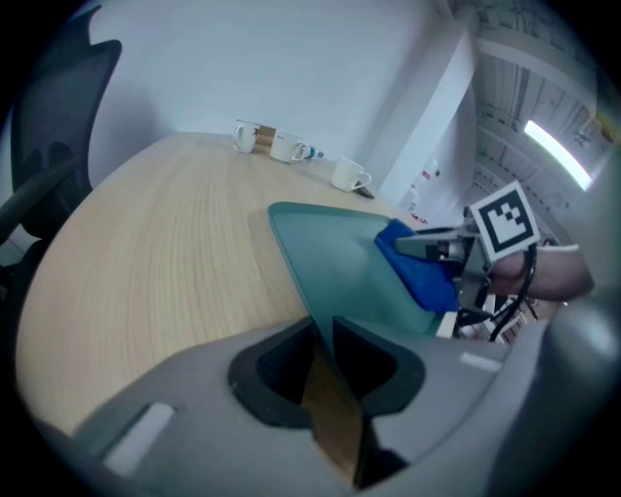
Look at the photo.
How far is the spot at (330, 242) away from the cloth located at (419, 274)? (in cm) Answer: 13.5 centimeters or so.
How far is the cloth located at (419, 274) from me, looking through this camera? (in cm) Answer: 17.7 centimeters.
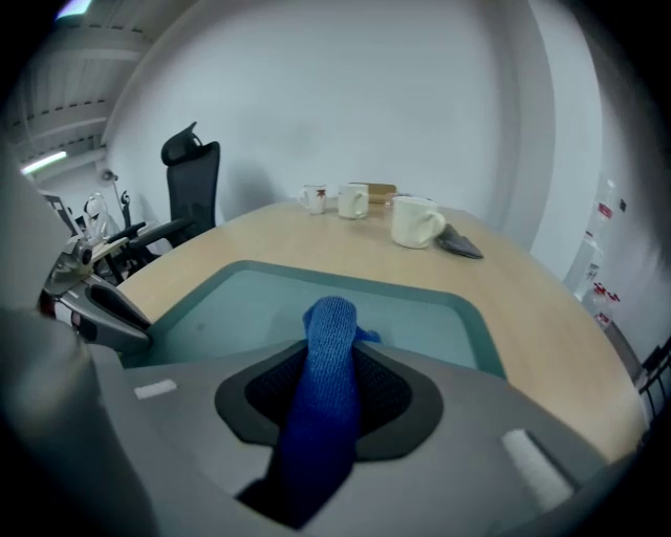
How far is the tray located at (231, 309) away from the spot at (226, 293)? (in cm) Answer: 3.7 centimeters or so.
How far is the spot at (226, 293) from me, looking through this camera? (in cm) Answer: 18.8 centimeters.
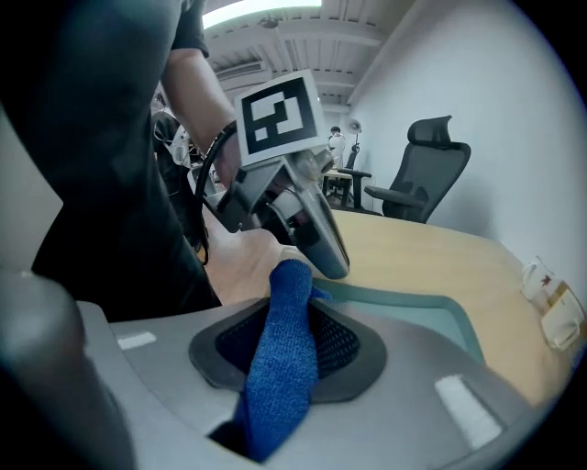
How far is the spot at (344, 214) away from the spot at (205, 313)? (in cm) Answer: 35.4 centimeters or so.
How far is the spot at (215, 127) from me, looking through this camera? (in cm) Answer: 11.0 centimeters.
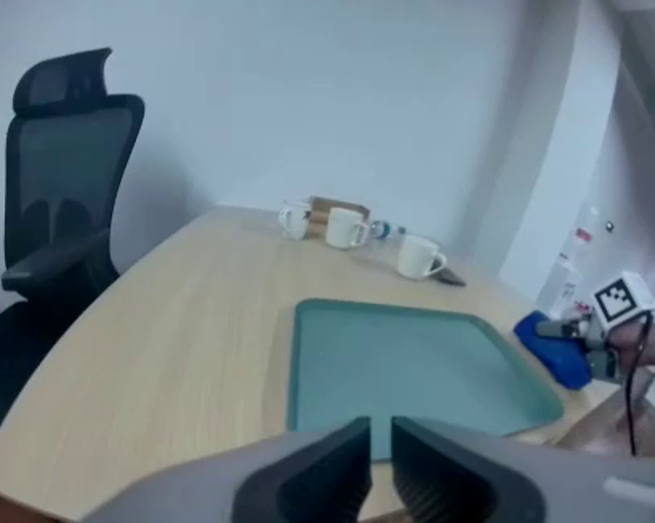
How far is the tray located at (409, 367) away from the spot at (559, 373)? (in cm) Answer: 25.9 centimeters or so.
How far is the spot at (559, 373) from me, looking through this camera? (in cm) Answer: 23.8 centimeters.
